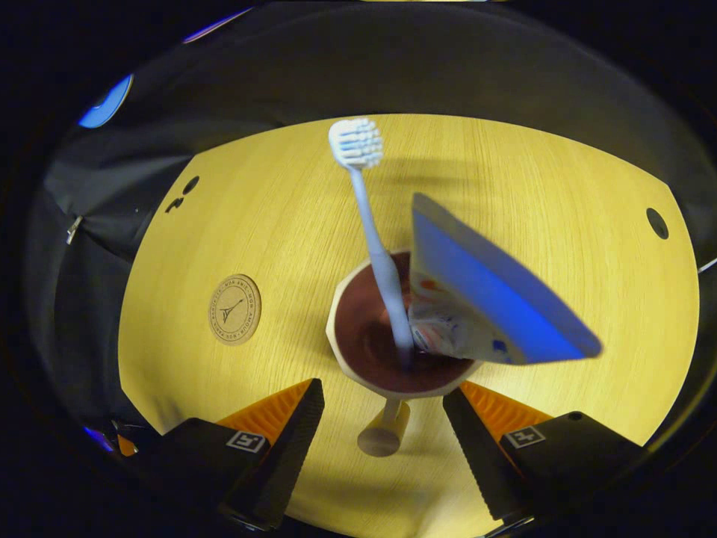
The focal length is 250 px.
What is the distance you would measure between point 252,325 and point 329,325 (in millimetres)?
165

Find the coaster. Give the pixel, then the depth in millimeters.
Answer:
[234, 308], 251 millimeters

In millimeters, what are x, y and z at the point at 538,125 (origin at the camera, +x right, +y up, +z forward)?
(248, 240, 208)

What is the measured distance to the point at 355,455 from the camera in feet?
0.521

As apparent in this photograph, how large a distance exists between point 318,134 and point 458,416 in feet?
1.384

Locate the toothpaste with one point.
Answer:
[497,299]

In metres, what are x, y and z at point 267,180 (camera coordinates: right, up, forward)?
(-0.135, 0.147, 0.314)

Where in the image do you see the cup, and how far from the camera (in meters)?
(348,351), 0.110 meters

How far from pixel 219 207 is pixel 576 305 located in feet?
1.587

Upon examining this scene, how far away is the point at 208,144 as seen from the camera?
421 millimetres

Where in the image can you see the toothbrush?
(374,246)

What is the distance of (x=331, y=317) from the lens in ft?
0.373

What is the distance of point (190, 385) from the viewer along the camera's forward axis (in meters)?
0.238

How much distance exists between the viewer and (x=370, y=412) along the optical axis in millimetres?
173

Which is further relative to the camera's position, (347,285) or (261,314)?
(261,314)

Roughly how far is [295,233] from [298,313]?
0.101m

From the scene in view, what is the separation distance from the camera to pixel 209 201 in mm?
352

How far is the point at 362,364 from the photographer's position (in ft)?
0.361

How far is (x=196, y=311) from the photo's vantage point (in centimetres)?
27.3

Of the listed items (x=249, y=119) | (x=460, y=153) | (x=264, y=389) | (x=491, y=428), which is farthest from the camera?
(x=249, y=119)

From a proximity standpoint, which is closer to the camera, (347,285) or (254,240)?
(347,285)
